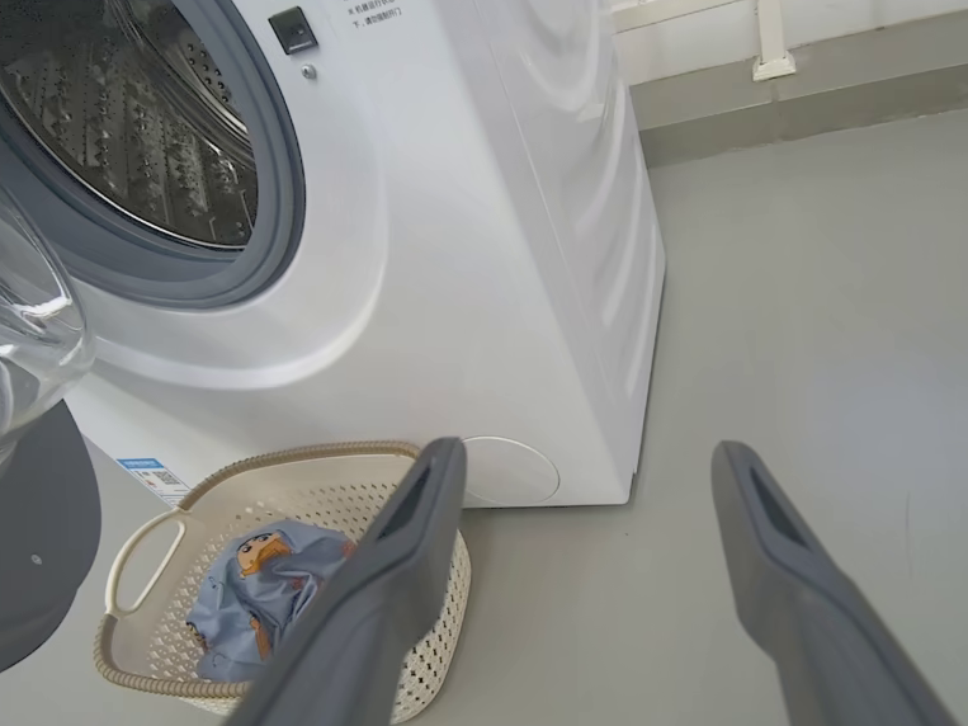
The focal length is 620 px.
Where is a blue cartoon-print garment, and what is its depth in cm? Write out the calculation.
Position in the image: (268, 574)
Edges: (198, 665), (307, 525)
Apparent span = √((307 - 198)² + (665 - 525)²) = 177 px
Physical span ≈ 14.8 cm
Depth = focal length × physical span / apparent span = 620 × 14.8 / 177 = 51.8 cm
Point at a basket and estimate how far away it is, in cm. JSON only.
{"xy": [324, 485], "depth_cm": 59.7}
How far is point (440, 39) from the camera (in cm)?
31.4
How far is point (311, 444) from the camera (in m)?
0.584
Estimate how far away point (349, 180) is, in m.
0.400
